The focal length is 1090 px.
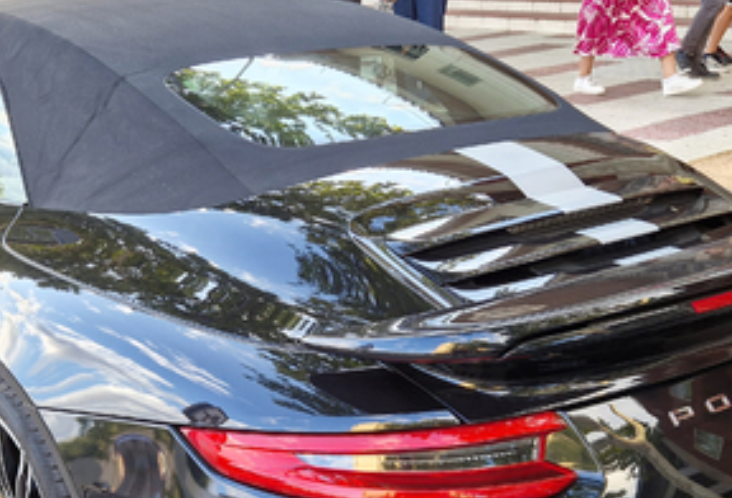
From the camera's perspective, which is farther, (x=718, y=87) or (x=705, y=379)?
(x=718, y=87)

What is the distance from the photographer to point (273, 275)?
2.10 metres

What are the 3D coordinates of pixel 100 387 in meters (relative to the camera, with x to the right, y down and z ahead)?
(-0.50, 0.26, 2.02)

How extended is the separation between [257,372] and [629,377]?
2.03 ft

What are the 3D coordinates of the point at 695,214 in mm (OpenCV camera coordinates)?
(723, -71, 2463)

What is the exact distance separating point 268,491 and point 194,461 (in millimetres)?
163

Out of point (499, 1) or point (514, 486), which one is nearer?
point (514, 486)

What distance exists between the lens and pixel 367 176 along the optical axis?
246cm

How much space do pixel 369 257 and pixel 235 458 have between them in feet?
1.71

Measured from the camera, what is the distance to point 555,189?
2.43 metres

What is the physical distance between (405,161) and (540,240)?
46 cm

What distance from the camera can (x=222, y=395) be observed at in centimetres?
184

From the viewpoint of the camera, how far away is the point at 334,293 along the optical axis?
2032mm

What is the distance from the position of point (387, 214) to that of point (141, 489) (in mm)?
764

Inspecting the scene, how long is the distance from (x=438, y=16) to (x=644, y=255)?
7.11 meters

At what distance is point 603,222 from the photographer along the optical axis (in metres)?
2.32

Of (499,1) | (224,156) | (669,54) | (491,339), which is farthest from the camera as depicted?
(499,1)

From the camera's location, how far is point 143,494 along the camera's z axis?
189cm

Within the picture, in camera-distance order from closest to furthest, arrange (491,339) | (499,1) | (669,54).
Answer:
(491,339) → (669,54) → (499,1)

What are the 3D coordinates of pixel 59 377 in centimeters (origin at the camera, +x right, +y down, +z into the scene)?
(-61, 25, 211)

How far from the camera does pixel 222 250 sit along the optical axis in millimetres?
2211

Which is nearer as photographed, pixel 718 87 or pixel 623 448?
pixel 623 448

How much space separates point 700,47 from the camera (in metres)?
9.52
